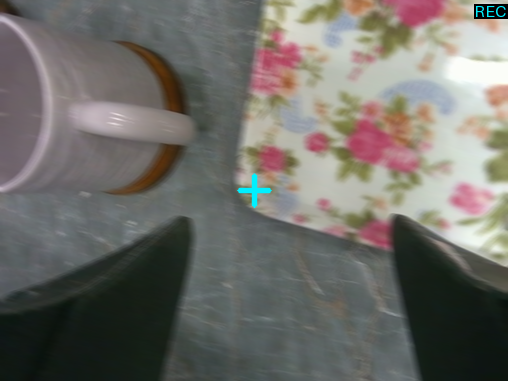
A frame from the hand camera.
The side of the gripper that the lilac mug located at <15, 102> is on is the left.
